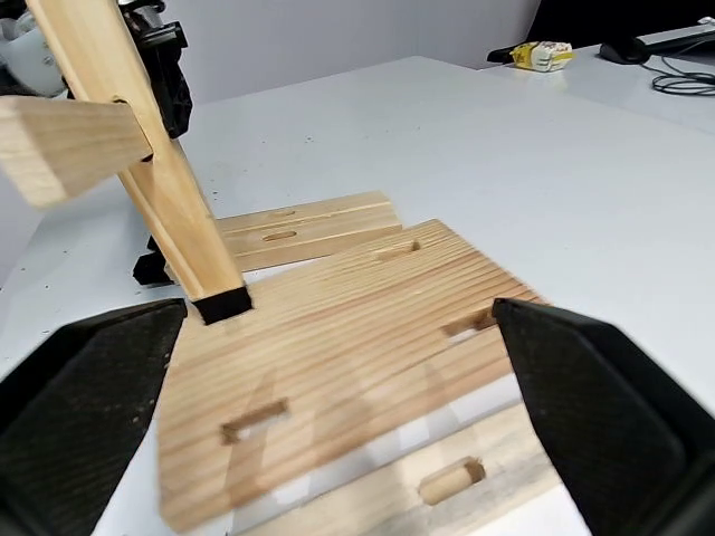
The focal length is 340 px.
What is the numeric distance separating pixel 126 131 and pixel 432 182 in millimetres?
300

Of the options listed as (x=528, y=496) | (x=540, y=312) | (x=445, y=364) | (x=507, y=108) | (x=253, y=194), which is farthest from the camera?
(x=507, y=108)

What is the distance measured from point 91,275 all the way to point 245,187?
192 mm

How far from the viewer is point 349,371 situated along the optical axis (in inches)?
7.42

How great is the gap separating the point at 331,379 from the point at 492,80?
2.227ft

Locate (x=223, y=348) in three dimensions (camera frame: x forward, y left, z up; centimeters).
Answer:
(21.2, 7.7, -3.8)

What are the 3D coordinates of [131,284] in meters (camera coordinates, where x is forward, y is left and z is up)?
(0.307, 0.195, 0.004)

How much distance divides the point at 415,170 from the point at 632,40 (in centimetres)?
58.8

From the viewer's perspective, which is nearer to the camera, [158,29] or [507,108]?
[158,29]

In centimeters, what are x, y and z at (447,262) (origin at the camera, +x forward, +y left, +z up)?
(24.3, -7.1, 1.8)

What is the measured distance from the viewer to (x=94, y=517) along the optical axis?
60 mm

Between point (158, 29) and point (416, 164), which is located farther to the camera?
point (416, 164)

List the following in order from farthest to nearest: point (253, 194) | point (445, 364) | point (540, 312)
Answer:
point (253, 194) > point (445, 364) > point (540, 312)

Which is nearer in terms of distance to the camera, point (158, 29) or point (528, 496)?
point (528, 496)

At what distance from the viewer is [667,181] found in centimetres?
32.3

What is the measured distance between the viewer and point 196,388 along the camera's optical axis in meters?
0.193

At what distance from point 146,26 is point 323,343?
8.29 inches

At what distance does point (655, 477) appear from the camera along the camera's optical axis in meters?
0.047

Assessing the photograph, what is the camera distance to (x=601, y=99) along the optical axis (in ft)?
1.630

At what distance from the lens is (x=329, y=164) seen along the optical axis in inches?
17.61

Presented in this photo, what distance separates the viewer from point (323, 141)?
0.512m

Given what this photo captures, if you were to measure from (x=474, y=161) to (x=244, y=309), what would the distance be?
323mm

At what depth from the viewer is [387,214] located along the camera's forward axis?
0.307m
